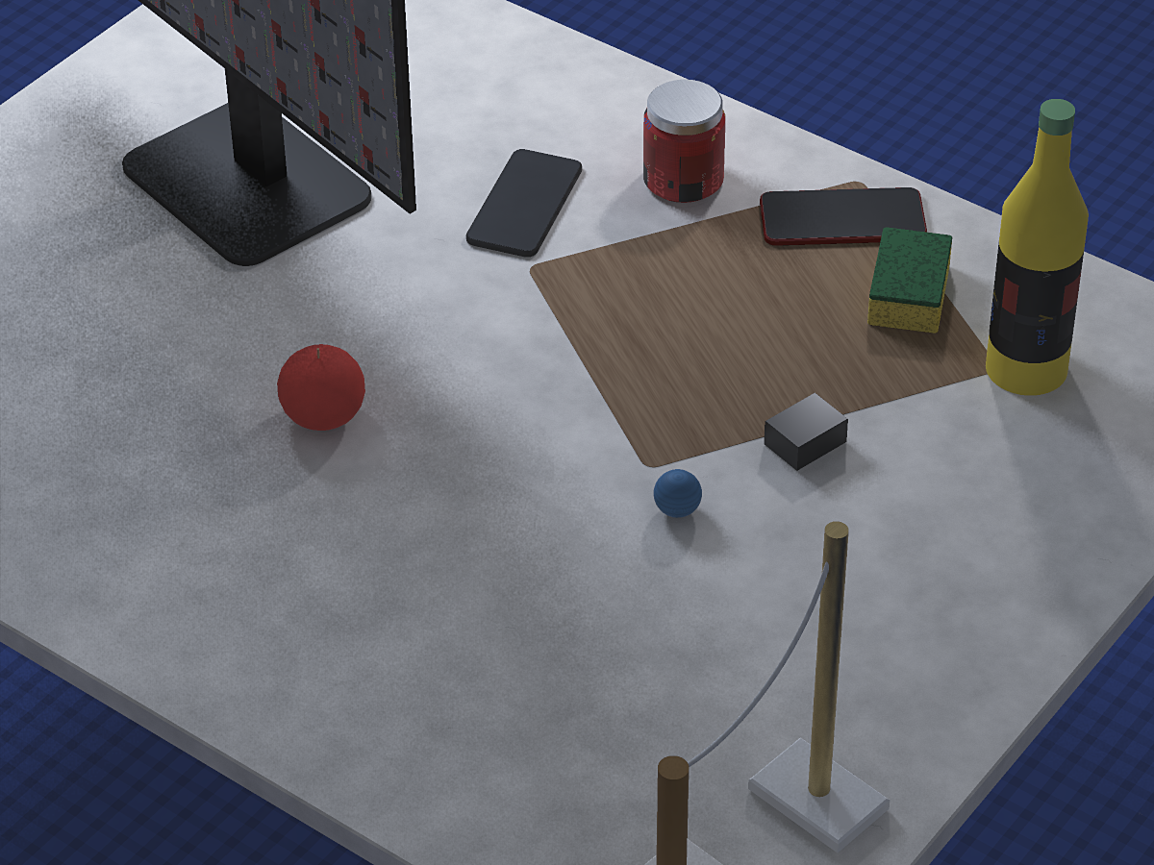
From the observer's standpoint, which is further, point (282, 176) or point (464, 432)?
point (282, 176)

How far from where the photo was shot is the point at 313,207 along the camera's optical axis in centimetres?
311.1

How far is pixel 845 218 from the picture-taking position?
309.3 cm

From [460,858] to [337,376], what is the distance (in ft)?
1.69

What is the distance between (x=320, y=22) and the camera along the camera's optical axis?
112.85 inches

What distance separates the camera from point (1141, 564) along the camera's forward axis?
2.76 meters

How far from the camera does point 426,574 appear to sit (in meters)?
2.76

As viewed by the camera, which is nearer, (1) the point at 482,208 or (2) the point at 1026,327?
(2) the point at 1026,327

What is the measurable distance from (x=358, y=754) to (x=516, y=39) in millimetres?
988

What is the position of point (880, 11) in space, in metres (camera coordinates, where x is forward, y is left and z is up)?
(4.521, -0.431, 0.599)

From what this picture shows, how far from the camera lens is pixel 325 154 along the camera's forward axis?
10.403 ft

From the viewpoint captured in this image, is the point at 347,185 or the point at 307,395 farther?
the point at 347,185

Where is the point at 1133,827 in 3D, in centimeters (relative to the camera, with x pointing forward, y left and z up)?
(343.6, -60.1, -42.6)

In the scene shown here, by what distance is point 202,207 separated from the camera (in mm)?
3112

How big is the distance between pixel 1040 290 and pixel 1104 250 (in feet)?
4.38

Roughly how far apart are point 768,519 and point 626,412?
18.6 centimetres

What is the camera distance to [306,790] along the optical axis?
258.5 cm
